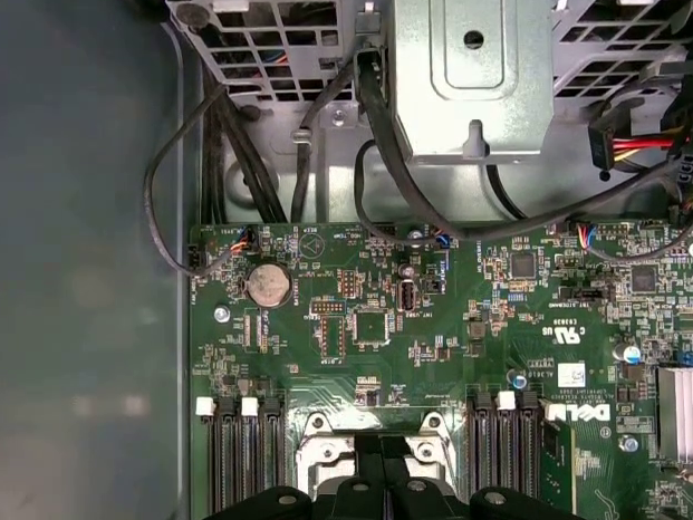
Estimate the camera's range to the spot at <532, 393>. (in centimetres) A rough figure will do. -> Looks like 19 cm.
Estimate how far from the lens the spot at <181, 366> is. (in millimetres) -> Maybe 208 mm.
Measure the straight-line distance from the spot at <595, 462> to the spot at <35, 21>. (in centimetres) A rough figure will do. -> About 27 cm, straight-line.
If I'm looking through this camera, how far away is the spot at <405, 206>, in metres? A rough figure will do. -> Looks like 0.23 m.
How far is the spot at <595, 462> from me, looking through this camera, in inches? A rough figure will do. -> It's about 8 in away.
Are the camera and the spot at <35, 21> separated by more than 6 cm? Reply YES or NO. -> YES.
